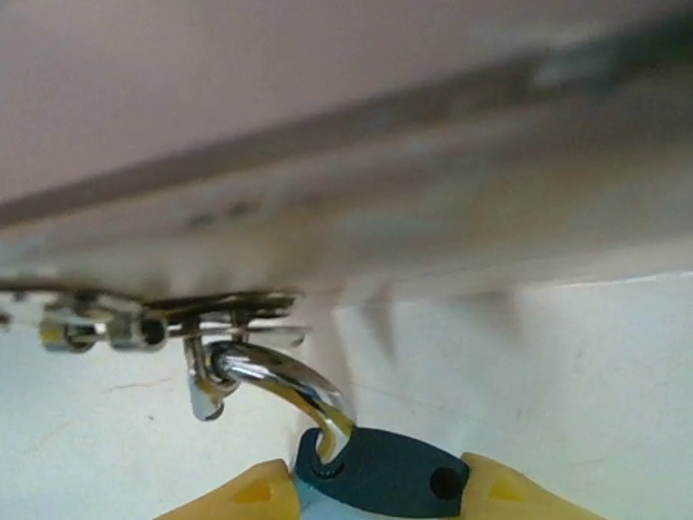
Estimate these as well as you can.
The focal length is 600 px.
How far away from the viewer does the surface at <511, 450> sit? [meters]
Answer: 0.103m.
What's the depth to the surface at <20, 411>? [meters]
Answer: 0.191m.
How far away from the viewer does the surface at <572, 275> sit? [meters]
Answer: 0.096m.
i need the depth for the surface at <20, 450>
[meters]
Answer: 0.189m.
If I'm looking through this camera, how far away is the surface at <660, 413>? [meters]
Answer: 0.090m.
